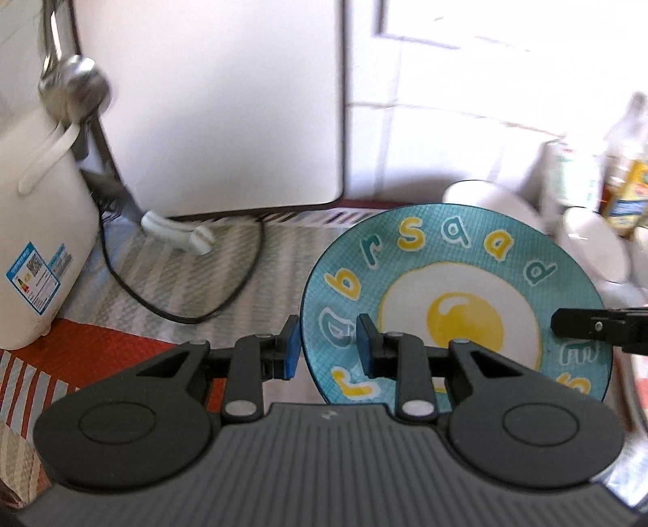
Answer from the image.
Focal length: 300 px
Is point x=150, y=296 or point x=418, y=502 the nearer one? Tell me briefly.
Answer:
Closer: point x=418, y=502
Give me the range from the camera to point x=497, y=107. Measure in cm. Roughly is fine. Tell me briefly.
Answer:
Roughly 27 centimetres from the viewpoint.
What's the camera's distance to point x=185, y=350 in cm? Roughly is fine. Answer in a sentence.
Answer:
The depth is 9 centimetres.
